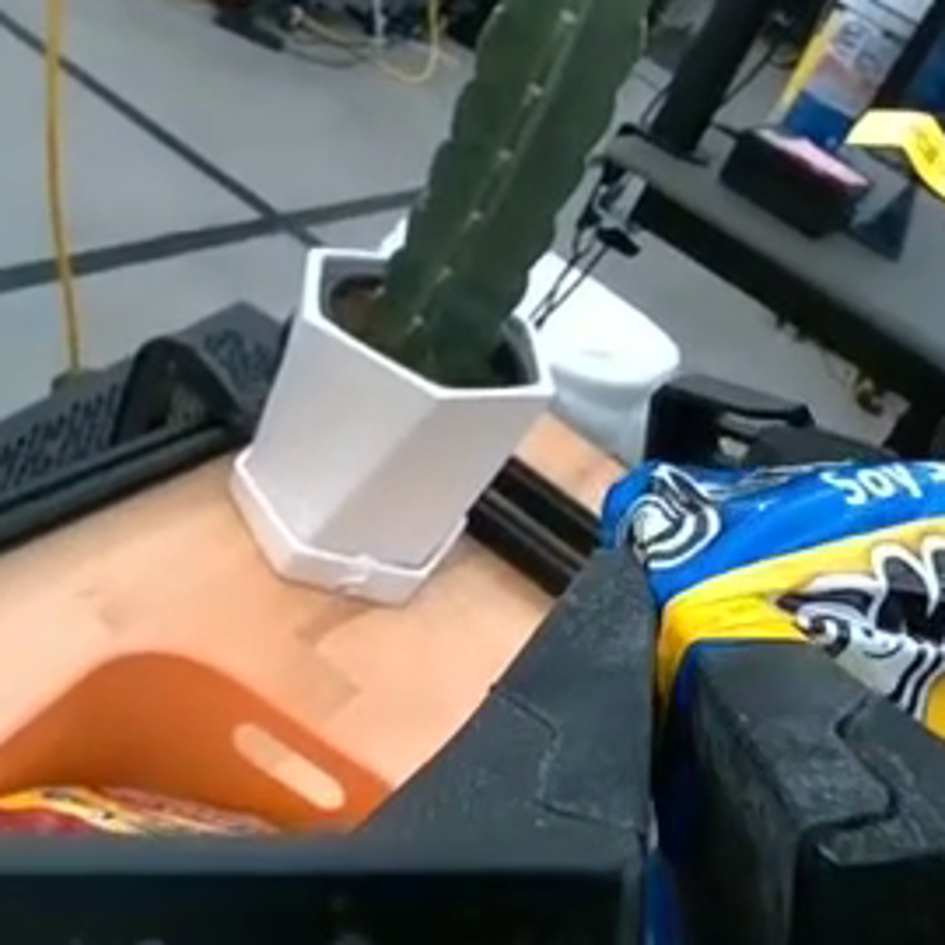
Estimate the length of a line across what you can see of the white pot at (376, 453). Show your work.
Physical size ≈ 11.9 cm
Edge pixels: (270, 395), (495, 472)
Apparent size = √((495 − 270)² + (472 − 395)²) = 238 px
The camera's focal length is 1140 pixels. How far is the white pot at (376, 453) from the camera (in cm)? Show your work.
Distance from the camera = focal length × physical size ÷ apparent size = 1140 × 11.9 ÷ 238 = 57.0 cm
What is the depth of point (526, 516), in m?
0.707
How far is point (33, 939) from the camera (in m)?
0.034
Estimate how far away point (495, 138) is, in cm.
52.1
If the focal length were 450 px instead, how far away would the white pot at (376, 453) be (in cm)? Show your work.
Distance from the camera = focal length × physical size ÷ apparent size = 450 × 11.9 ÷ 238 = 22.5 cm
